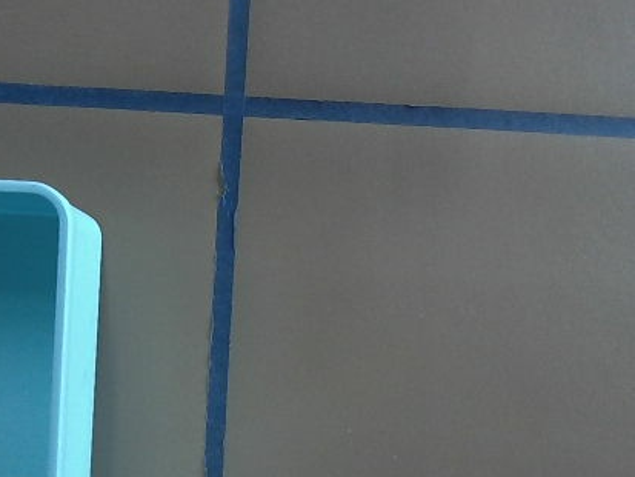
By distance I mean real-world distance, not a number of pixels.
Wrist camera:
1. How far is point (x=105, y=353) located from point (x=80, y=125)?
Between point (x=105, y=353) and point (x=80, y=125), the distance is 11.7 centimetres.
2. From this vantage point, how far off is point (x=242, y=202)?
Seen from the camera, point (x=242, y=202) lies at a depth of 36.3 centimetres.
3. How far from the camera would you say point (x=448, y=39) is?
The range from the camera to point (x=448, y=39) is 37.4 centimetres.
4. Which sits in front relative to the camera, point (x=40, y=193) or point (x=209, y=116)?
Of the two, point (x=40, y=193) and point (x=209, y=116), the one nearest the camera is point (x=40, y=193).
